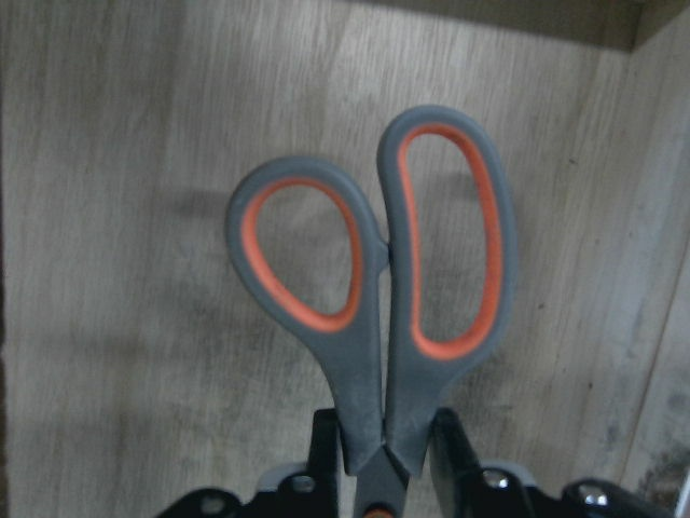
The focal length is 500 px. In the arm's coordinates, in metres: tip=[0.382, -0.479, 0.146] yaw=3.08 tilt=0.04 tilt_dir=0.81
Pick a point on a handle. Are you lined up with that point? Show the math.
Handle: pixel (425, 364)
Where the gripper would land: (384, 441)
Offset right in the image ≈ 0.011 m
Offset up in the image ≈ 0.031 m
Image right, in the arm's axes = (cos(yaw), sin(yaw)) = (cos(3.08), sin(3.08)) = (-0.998, 0.062)
Image up, in the arm's axes = (-sin(yaw), cos(yaw)) = (-0.062, -0.998)
Move = offset right × image right + offset up × image up = 0.011 × (-0.998, 0.062) + 0.031 × (-0.062, -0.998) = (-0.013, -0.030) m
Target = tip + move = (0.382, -0.479) + (-0.013, -0.030) = (0.369, -0.509) m
Length of the move = √((-0.013)² + (-0.030)²) = 0.033 m
Lined up (within 0.02 m)? 0.033 ≥ 0.02, so no
